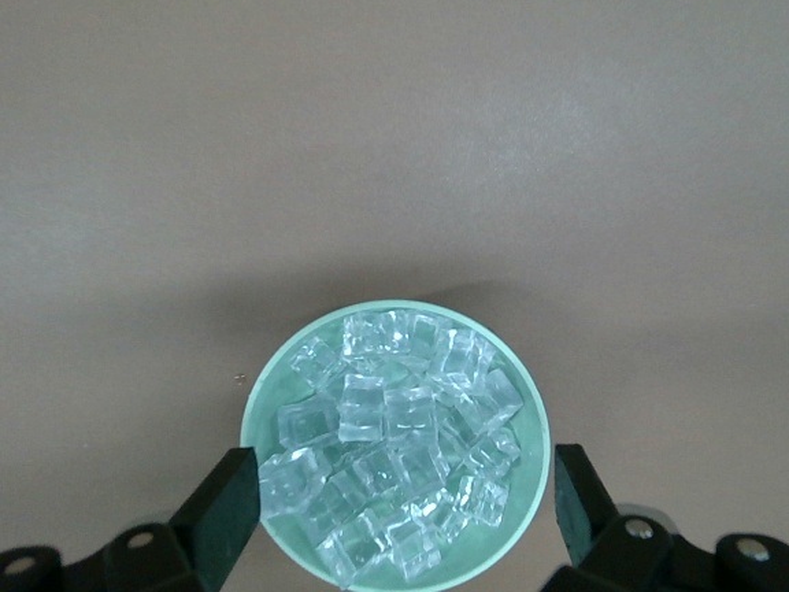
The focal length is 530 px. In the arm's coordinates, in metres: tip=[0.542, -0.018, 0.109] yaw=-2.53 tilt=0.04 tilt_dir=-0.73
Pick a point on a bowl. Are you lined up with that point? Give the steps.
Bowl: at (262, 409)
Where the gripper would land: (417, 380)
Offset right in the picture ≈ -0.069 m
Offset up in the picture ≈ -0.009 m
Picture right, in the arm's axes = (cos(yaw), sin(yaw)) = (cos(-2.53), sin(-2.53)) = (-0.819, -0.574)
Picture up, in the arm's axes = (-sin(yaw), cos(yaw)) = (0.574, -0.819)
Move = offset right * picture right + offset up * picture up = -0.069 * (-0.819, -0.574) + (-0.009) * (0.574, -0.819) = (0.051, 0.047) m
New position = tip + move = (0.542, -0.018) + (0.051, 0.047) = (0.593, 0.029) m
Length of the move = sqrt(0.051^2 + 0.047^2) = 0.069 m
Lined up (within 0.02 m)? 0.069 >= 0.02, so no
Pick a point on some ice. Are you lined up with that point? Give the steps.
Ice: at (396, 461)
Where the gripper would land: (417, 380)
Offset right in the picture ≈ -0.011 m
Offset up in the picture ≈ -0.040 m
Picture right, in the arm's axes = (cos(yaw), sin(yaw)) = (cos(-2.53), sin(-2.53)) = (-0.819, -0.574)
Picture up, in the arm's axes = (-sin(yaw), cos(yaw)) = (0.574, -0.819)
Move = offset right * picture right + offset up * picture up = -0.011 * (-0.819, -0.574) + (-0.040) * (0.574, -0.819) = (-0.014, 0.039) m
New position = tip + move = (0.542, -0.018) + (-0.014, 0.039) = (0.528, 0.021) m
Length of the move = sqrt((-0.014)^2 + 0.039^2) = 0.041 m
Lined up (within 0.02 m)? 0.041 >= 0.02, so no
